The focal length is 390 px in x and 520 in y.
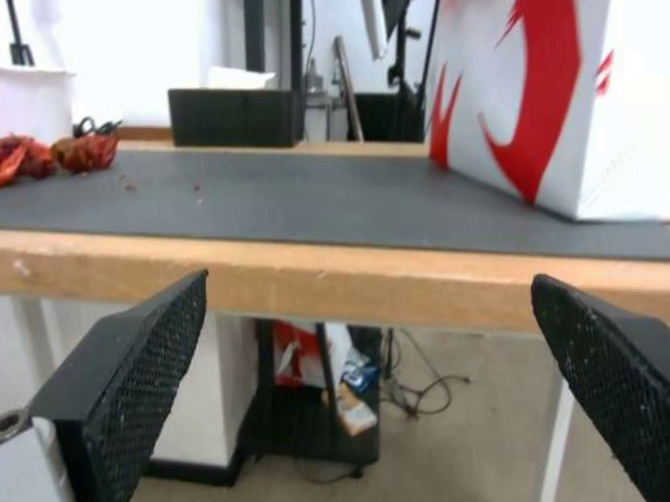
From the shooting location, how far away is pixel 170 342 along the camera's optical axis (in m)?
0.097

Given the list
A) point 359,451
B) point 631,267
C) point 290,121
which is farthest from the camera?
point 359,451

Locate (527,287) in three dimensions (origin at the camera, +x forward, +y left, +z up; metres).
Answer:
(0.185, -0.092, -0.013)

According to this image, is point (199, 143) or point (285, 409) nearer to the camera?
point (199, 143)

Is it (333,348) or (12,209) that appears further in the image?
(333,348)

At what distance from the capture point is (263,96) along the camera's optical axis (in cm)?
70.0

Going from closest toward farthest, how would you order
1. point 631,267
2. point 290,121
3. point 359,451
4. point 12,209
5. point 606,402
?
point 606,402 < point 631,267 < point 12,209 < point 290,121 < point 359,451

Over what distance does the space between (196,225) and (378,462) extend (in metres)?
1.106

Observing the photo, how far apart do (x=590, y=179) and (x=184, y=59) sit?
79.9 centimetres

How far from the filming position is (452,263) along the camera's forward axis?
0.668 feet

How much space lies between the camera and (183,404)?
108.4cm

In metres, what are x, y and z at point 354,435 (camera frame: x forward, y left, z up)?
(1.186, -0.058, -0.430)

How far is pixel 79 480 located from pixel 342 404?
4.054 ft

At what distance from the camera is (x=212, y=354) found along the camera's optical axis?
1037 millimetres

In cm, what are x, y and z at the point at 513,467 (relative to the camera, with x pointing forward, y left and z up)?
(120.4, -56.2, -51.6)

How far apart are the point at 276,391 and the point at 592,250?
1228 mm

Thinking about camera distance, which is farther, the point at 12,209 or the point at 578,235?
the point at 12,209

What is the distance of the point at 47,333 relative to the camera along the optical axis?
1036 mm

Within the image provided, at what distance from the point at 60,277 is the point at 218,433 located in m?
0.957

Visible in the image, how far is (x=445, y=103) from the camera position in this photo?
0.455 metres

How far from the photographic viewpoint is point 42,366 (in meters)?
0.993

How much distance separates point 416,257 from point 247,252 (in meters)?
0.095

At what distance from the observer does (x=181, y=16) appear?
81.0cm
